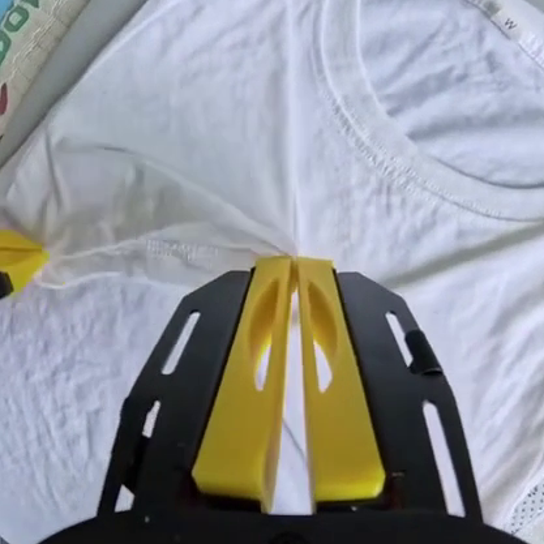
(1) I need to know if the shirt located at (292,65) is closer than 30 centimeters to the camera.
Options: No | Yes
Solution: Yes
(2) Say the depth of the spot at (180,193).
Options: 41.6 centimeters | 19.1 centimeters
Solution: 19.1 centimeters
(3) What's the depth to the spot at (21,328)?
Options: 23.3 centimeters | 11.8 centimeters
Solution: 23.3 centimeters
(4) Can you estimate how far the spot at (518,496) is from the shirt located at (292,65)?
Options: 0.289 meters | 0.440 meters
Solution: 0.289 meters
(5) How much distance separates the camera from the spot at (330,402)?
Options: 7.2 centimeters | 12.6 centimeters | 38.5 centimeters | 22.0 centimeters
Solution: 7.2 centimeters
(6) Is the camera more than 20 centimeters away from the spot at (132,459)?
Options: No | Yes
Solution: No
